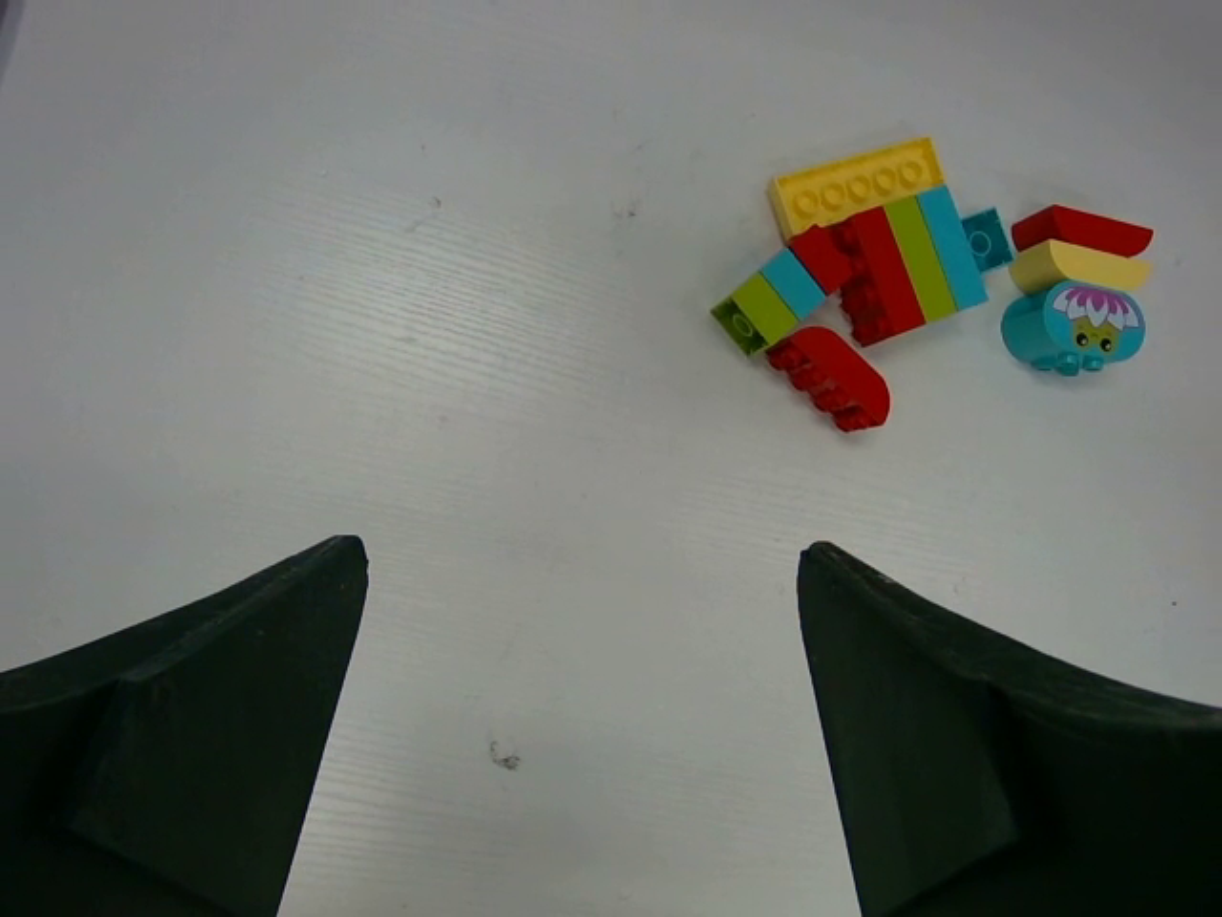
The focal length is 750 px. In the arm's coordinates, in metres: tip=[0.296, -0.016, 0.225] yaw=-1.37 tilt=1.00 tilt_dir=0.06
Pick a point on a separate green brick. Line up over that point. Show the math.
Separate green brick: pixel (905, 218)
Going straight down, the gripper lands at: (497, 548)
Gap right in the image ≈ 0.193 m
Gap up in the image ≈ 0.162 m
Image right, in the arm's axes = (cos(yaw), sin(yaw)) = (cos(-1.37), sin(-1.37)) = (0.199, -0.980)
Image up, in the arm's axes = (-sin(yaw), cos(yaw)) = (0.980, 0.199)
Move = gap right * image right + gap up * image up = 0.193 * (0.199, -0.980) + 0.162 * (0.980, 0.199) = (0.197, -0.157) m
Goal = tip + move = (0.296, -0.016) + (0.197, -0.157) = (0.493, -0.173) m
Distance to move = sqrt(0.197^2 + (-0.157)^2) = 0.252 m
Lined up already (within 0.02 m)? 0.252 >= 0.02, so no
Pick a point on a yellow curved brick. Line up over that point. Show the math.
Yellow curved brick: pixel (1054, 262)
Going straight down, the gripper lands at: (497, 548)
Gap right in the image ≈ 0.280 m
Gap up in the image ≈ 0.148 m
Image right, in the arm's axes = (cos(yaw), sin(yaw)) = (cos(-1.37), sin(-1.37)) = (0.199, -0.980)
Image up, in the arm's axes = (-sin(yaw), cos(yaw)) = (0.980, 0.199)
Move = gap right * image right + gap up * image up = 0.280 * (0.199, -0.980) + 0.148 * (0.980, 0.199) = (0.201, -0.245) m
Goal = tip + move = (0.296, -0.016) + (0.201, -0.245) = (0.497, -0.261) m
Distance to move = sqrt(0.201^2 + (-0.245)^2) = 0.317 m
Lined up already (within 0.02 m)? 0.317 >= 0.02, so no
